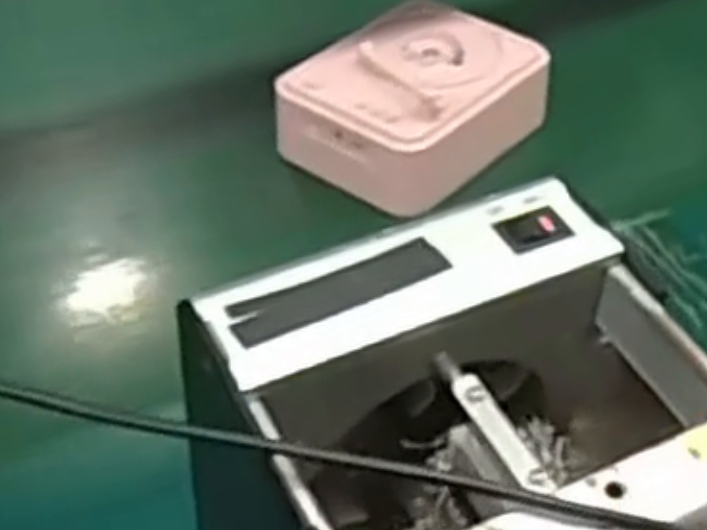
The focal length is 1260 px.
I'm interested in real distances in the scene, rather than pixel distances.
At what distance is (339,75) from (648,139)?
36.1 cm

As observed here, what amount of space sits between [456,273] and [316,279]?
4.0 cm

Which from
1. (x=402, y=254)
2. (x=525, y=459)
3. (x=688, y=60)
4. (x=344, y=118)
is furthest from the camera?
(x=688, y=60)

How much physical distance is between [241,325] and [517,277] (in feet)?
0.266

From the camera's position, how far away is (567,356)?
1.265 ft

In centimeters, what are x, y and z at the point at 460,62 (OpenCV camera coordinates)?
(5.6, -10.6, 65.2)

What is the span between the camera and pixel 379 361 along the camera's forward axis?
362 millimetres

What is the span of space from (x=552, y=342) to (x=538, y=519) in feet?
0.314

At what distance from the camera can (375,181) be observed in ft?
2.028

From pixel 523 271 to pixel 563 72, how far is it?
59.3cm

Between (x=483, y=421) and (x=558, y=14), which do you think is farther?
(x=558, y=14)

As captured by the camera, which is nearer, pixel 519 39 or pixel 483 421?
pixel 483 421

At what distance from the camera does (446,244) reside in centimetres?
36.5

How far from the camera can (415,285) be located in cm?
35.5

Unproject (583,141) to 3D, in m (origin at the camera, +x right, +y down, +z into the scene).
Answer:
(0.172, -0.093, 0.933)

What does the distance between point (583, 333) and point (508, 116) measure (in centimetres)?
28.7

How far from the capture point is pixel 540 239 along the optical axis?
367 millimetres

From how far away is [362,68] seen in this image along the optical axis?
0.637 metres

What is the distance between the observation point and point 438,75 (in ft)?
2.116

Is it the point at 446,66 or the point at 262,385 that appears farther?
the point at 446,66

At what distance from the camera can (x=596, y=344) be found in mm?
383

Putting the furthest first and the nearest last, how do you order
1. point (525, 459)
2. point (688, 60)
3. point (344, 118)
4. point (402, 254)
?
1. point (688, 60)
2. point (344, 118)
3. point (402, 254)
4. point (525, 459)

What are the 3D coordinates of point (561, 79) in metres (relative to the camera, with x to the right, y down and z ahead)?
(0.156, -0.139, 0.930)
